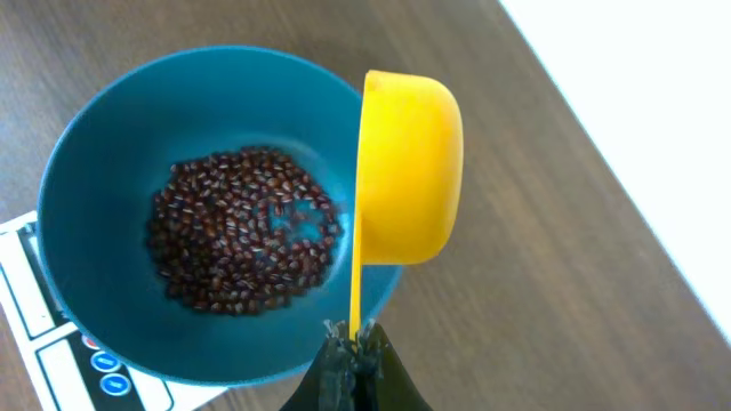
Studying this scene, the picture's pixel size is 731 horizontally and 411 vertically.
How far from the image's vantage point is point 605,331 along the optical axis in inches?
12.49

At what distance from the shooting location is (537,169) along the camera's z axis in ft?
1.144

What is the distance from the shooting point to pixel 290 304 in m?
0.222

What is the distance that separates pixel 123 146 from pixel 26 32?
17.8cm

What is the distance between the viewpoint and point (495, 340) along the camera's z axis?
29.2cm

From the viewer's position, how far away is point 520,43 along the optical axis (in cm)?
39.0

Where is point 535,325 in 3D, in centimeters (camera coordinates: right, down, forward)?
(14.2, 10.0, 30.4)

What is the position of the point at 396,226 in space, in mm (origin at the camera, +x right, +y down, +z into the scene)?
(10, 6, 104)

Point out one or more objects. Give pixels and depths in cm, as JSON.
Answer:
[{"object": "scoop", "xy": [408, 171], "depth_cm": 10.1}]

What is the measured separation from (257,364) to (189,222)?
10.0 centimetres

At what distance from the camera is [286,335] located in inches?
7.93

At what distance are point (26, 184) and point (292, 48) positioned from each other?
0.221 m

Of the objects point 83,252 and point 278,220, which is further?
point 278,220

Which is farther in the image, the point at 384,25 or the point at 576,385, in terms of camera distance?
the point at 384,25

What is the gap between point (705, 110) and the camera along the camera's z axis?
11.39 inches

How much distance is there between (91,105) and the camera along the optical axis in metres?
0.173

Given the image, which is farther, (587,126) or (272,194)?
(587,126)

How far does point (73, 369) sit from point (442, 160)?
0.243m
